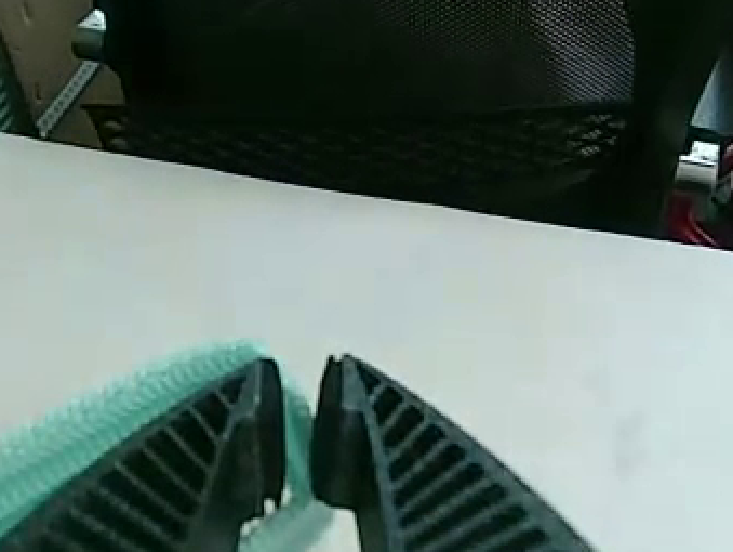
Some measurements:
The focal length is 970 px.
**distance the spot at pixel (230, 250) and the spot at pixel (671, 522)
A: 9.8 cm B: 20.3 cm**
B

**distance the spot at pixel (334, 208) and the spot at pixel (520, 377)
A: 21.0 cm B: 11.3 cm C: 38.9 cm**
B

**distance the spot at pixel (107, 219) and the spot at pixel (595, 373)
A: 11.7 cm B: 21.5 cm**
B

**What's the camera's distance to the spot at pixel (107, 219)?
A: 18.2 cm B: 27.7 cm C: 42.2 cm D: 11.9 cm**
C

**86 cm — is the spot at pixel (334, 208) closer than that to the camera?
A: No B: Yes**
B

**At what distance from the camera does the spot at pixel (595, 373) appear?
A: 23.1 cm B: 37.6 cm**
B

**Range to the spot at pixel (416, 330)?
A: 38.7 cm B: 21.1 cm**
A

